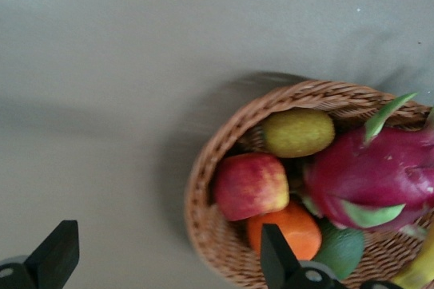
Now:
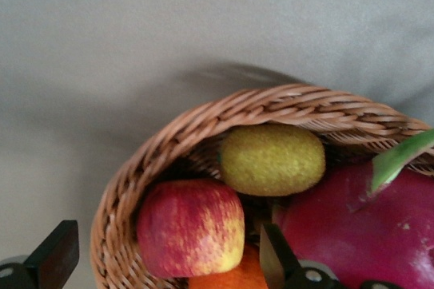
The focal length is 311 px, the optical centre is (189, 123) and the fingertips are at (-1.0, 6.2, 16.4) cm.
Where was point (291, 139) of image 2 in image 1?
[311, 116]
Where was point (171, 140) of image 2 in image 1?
[237, 125]
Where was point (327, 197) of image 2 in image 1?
[339, 150]
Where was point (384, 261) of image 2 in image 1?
[379, 181]
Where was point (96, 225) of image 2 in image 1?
[190, 189]
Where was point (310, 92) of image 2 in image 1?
[319, 84]
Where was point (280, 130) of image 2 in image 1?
[302, 111]
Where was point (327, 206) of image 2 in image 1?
[340, 155]
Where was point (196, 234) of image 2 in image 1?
[259, 183]
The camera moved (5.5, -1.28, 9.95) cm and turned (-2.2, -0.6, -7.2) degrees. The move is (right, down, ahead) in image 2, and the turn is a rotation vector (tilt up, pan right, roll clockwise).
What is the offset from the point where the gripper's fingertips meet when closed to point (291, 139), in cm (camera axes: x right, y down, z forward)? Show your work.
Same point in image 1: (311, 116)
Lens distortion: small
With the camera's turn undone = (311, 116) rotated by (2.2, 0.6, 7.2) degrees = (316, 120)
Disparity in x = 316 - 291 = 25 px
Pixels from centre = 316 - 189 = 127 px
Depth = (focal length · move right - pixels from centre · move ahead) / disparity = (311 · 5.5 - 127 · 9.95) / 25 = (1710.5 - 1263.65) / 25 = 446.85 / 25 = 17.9 cm
Right of the camera = (x - centre x) · depth / focal length = (291 - 189) · 17.9 / 311 = 5.9 cm
Down from the camera = (y - centre y) · depth / focal length = (139 - 123) · 17.9 / 311 = 0.9 cm
From the fingertips = (right, down, depth) - fingertips = (5.9, 0.9, 17.9) - (-1.0, 6.2, 16.4) = (6.9, -5.3, 1.5) cm
Between the fingers? no
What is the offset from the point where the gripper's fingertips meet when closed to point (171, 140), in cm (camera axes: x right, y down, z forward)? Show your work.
Same point in image 1: (237, 125)
Lens distortion: small
With the camera's turn undone = (237, 125) rotated by (2.2, 0.6, 7.2) degrees = (240, 119)
Disparity in x = 240 - 171 = 69 px
Pixels from centre = 240 - 189 = 51 px
Depth = (focal length · move right - pixels from centre · move ahead) / disparity = (311 · 5.5 - 51 · 9.95) / 69 = (1710.5 - 507.45) / 69 = 1203.05 / 69 = 17.4 cm
Right of the camera = (x - centre x) · depth / focal length = (171 - 189) · 17.4 / 311 = -1.0 cm
Down from the camera = (y - centre y) · depth / focal length = (140 - 123) · 17.4 / 311 = 1.0 cm
From the fingertips = (right, down, depth) - fingertips = (-1.0, 1.0, 17.4) - (-1.0, 6.2, 16.4) = (0.0, -5.2, 1.0) cm
Between the fingers? no
